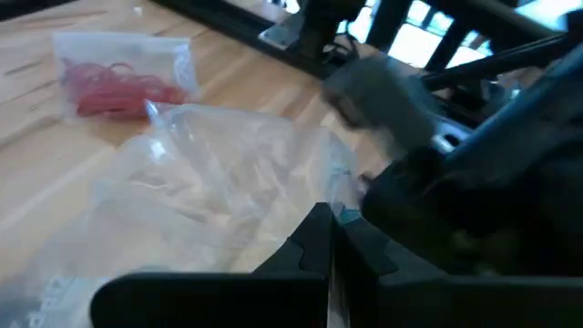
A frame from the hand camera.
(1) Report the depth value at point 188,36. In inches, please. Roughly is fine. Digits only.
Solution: 18
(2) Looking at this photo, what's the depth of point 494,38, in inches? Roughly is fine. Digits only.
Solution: 21
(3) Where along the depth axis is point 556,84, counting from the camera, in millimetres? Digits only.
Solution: 122
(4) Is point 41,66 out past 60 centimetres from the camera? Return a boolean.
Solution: False
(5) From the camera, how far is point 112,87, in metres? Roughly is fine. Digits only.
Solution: 0.32
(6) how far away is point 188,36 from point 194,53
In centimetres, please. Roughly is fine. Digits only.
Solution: 5
